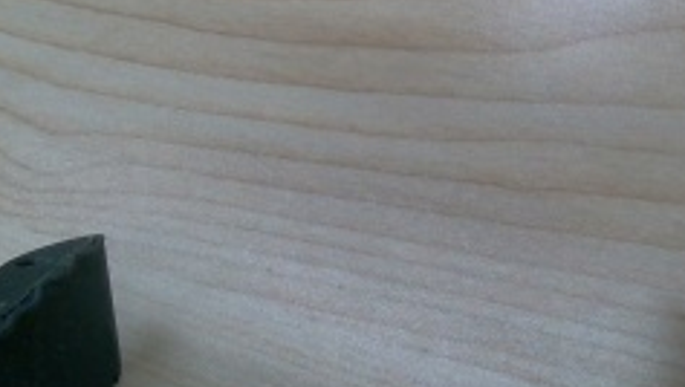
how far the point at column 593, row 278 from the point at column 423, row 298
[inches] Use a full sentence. The point at column 593, row 278 and the point at column 423, row 298 are 1.1 inches apart.
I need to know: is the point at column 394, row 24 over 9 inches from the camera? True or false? False.
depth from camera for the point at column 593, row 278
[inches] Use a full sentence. The point at column 593, row 278 is at a depth of 4.0 inches.
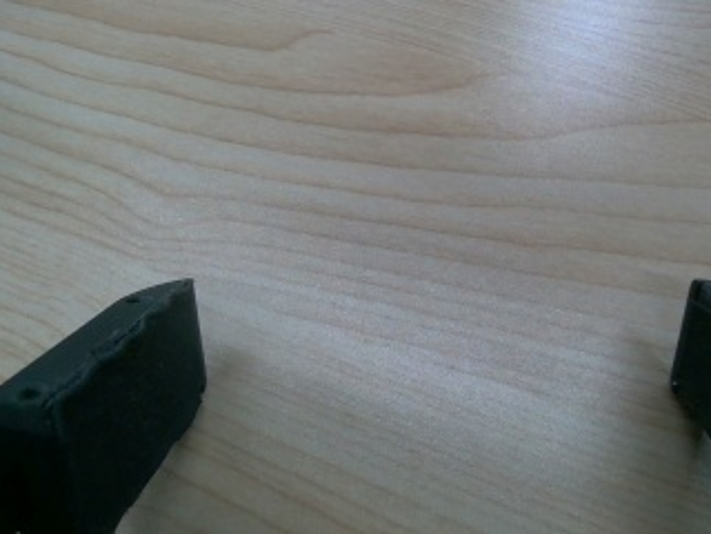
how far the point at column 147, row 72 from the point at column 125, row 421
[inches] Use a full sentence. The point at column 147, row 72 and the point at column 125, row 421 are 4.3 inches apart.
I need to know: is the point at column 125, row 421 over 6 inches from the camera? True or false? False.
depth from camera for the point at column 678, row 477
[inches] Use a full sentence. The point at column 678, row 477 is at a depth of 3.3 inches.
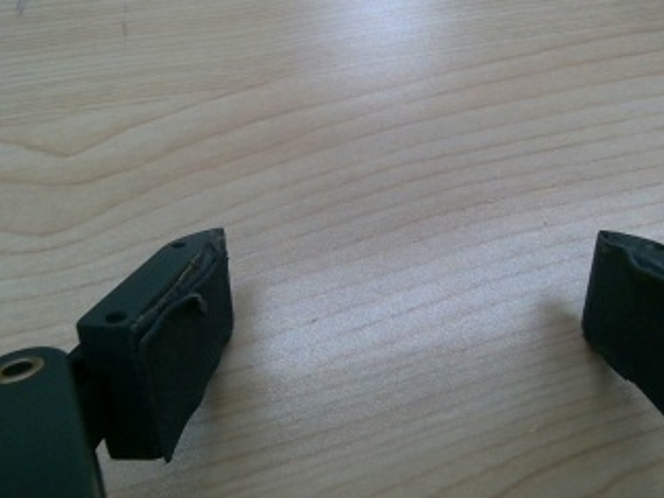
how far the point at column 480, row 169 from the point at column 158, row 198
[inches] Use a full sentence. The point at column 480, row 169 and the point at column 158, row 198 are 3.3 inches apart.
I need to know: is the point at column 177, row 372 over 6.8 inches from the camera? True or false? False.
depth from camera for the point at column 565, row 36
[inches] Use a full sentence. The point at column 565, row 36 is at a depth of 5.4 inches.
